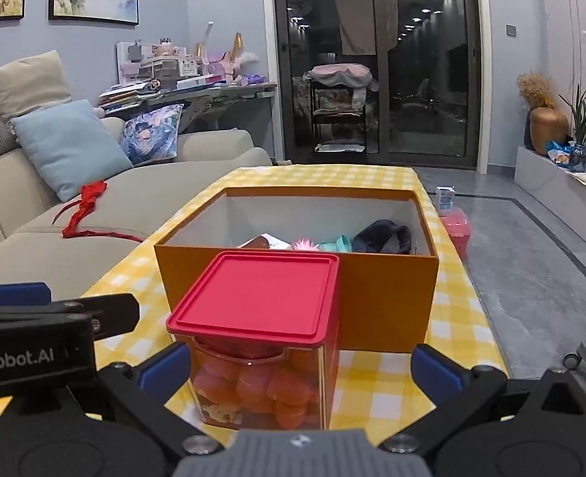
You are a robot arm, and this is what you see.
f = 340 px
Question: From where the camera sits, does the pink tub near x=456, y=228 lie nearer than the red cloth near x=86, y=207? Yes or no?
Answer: No

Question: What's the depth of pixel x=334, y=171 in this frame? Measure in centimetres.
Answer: 102.2

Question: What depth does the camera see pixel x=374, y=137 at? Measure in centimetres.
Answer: 270.4

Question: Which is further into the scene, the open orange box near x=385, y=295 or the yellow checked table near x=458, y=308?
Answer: yellow checked table

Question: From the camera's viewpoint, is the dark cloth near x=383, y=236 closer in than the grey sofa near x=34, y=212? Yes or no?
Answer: Yes

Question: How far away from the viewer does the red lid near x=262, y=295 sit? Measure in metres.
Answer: 0.260

